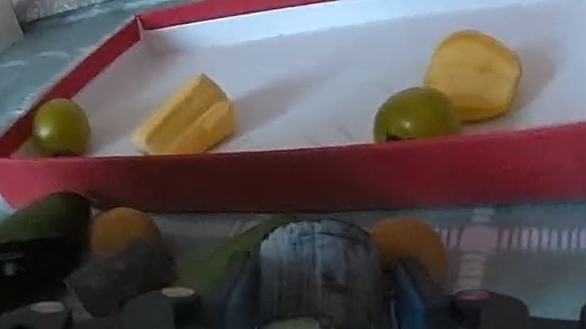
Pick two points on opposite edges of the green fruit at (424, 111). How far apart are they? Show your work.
Real span ~ 3.1 cm
Opposite edges: (375, 117), (453, 108)
Span in the image = sqrt((453 - 375)**2 + (117 - 108)**2) = 79 px
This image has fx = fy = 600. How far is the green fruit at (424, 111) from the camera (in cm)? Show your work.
Distance = focal length * real span / span in the image = 600 * 3.1 / 79 = 23.5 cm
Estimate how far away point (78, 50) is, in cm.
51.9
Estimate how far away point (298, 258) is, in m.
0.131
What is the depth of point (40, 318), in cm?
8.2
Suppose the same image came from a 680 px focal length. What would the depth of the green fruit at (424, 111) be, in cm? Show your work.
Distance = focal length * real span / span in the image = 680 * 3.1 / 79 = 26.7 cm
